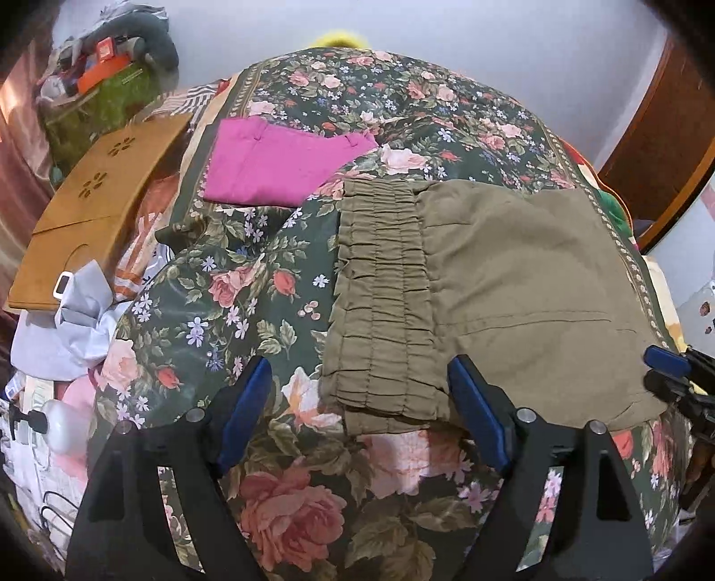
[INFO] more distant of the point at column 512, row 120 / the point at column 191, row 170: the point at column 512, row 120
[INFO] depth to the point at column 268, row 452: 12 cm
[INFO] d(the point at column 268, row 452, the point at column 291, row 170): 33 cm
